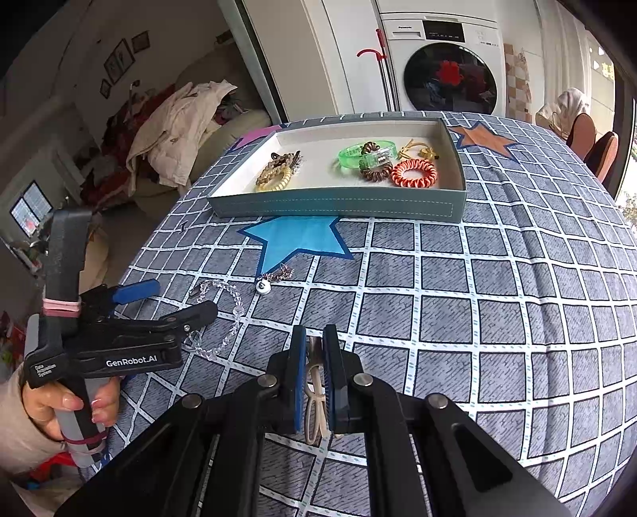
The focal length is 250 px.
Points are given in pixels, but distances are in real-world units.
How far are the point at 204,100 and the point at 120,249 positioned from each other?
4.880 feet

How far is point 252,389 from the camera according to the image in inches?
2.81

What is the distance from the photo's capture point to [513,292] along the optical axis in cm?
13.9

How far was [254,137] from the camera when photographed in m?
0.518

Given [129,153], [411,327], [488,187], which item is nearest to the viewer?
[411,327]

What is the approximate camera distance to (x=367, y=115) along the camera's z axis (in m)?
0.417

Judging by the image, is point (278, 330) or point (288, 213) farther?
point (288, 213)

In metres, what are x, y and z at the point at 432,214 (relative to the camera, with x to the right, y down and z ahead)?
(0.109, -0.052, 0.199)

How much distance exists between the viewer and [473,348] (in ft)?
0.426

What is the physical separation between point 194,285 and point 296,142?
1.018 ft

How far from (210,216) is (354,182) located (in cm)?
20.1

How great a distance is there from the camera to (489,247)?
170mm

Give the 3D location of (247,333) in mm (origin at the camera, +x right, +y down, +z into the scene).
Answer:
(-51, 49, 186)

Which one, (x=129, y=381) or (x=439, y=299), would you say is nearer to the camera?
(x=439, y=299)

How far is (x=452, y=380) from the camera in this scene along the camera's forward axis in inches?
4.81

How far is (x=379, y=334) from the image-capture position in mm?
157

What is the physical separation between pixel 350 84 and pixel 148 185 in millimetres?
1251

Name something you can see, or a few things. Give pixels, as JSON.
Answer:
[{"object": "beige hair tie", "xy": [315, 394]}, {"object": "bracelet", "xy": [235, 294]}]
